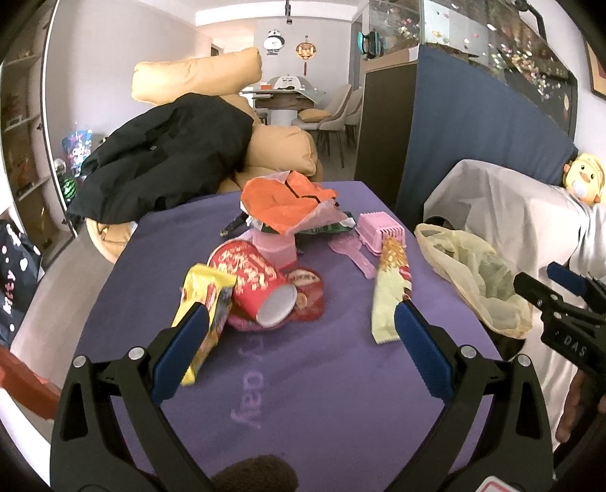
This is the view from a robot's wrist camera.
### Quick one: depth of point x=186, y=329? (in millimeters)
I'd say 81 mm.

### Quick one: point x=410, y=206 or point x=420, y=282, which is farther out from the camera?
Point x=410, y=206, by depth.

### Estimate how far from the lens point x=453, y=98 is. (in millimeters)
Point x=453, y=98 sits about 390 mm away.

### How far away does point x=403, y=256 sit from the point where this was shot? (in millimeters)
It's about 281 mm away.

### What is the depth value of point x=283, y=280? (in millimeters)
Roughly 217 mm.

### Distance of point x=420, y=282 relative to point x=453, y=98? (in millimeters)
That's roughly 466 mm.

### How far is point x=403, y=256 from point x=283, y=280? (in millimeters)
Approximately 162 mm.

